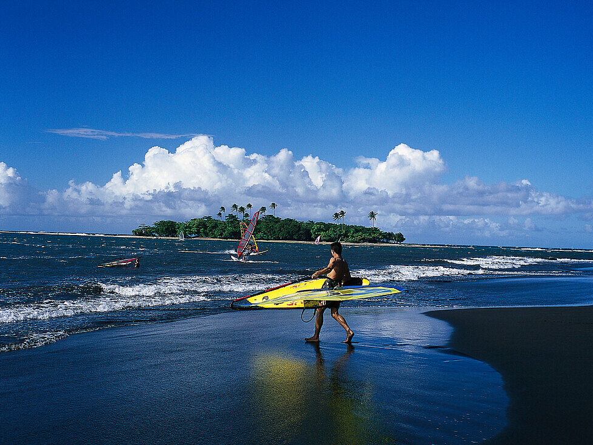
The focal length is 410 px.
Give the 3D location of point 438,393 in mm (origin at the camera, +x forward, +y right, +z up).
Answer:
(5308, 1839, -2207)

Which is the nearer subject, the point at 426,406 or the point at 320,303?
the point at 426,406

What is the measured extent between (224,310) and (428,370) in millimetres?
8256

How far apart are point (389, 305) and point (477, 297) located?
4.92 meters

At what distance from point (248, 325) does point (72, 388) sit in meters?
5.17

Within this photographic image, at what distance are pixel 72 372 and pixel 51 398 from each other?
3.74 feet

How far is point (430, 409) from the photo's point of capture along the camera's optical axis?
15.7 feet

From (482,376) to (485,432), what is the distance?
207cm

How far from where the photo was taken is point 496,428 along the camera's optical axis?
14.1ft

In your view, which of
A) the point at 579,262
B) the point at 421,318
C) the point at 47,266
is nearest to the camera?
the point at 421,318

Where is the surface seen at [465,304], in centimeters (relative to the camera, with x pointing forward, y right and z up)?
(1501, 619, -300)

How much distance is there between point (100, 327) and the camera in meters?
10.3

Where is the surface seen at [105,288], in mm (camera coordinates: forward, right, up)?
(18428, -8379, -2914)

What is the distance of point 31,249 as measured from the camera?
59296 mm

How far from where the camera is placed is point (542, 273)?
110ft

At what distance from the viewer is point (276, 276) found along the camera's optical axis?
87.1ft

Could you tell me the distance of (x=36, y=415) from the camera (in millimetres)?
4705

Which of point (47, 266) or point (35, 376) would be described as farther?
point (47, 266)

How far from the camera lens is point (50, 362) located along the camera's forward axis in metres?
6.90

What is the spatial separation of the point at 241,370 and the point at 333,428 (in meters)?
2.46

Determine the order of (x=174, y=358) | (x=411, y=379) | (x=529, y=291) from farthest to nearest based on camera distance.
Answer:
(x=529, y=291)
(x=174, y=358)
(x=411, y=379)

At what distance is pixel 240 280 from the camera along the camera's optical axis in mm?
23632

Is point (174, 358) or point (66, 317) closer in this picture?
point (174, 358)
